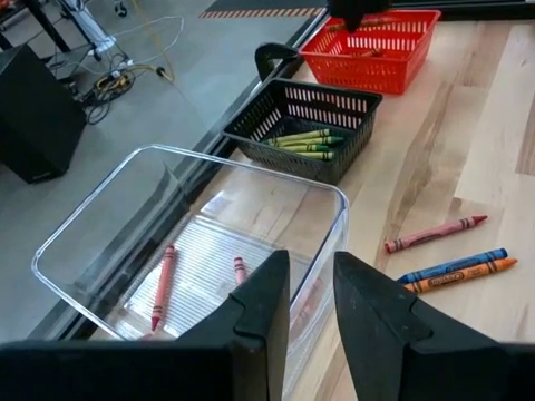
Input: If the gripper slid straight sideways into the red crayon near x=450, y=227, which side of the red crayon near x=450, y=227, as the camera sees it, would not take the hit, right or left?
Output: right
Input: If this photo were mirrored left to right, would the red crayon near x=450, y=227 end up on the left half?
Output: yes
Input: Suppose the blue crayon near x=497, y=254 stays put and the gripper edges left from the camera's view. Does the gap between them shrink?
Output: no
